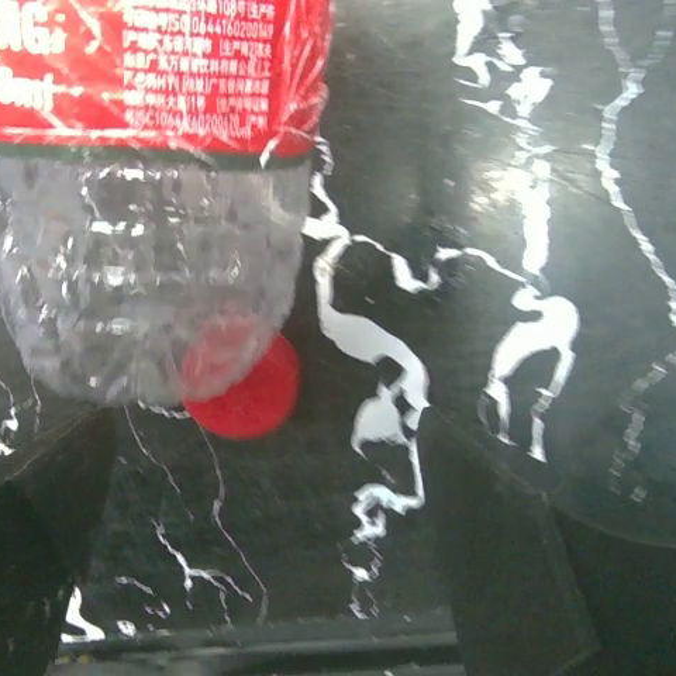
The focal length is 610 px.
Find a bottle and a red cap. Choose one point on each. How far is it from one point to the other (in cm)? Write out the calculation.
Bottle: pixel (138, 104), depth ≈ 8.6 cm
Red cap: pixel (241, 414), depth ≈ 16.1 cm
Offset across the image ≈ 5.4 cm
Depth offset = 16.1 − 8.6 = 7.5 cm
Total distance = √(offset across the image² + depth offset²) = √(5.4² + 7.5²) = 9.2 cm
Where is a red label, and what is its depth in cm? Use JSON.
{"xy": [188, 76], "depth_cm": 8.6}
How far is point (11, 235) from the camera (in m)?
0.10
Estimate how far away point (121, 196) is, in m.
0.09
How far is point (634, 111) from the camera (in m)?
0.13
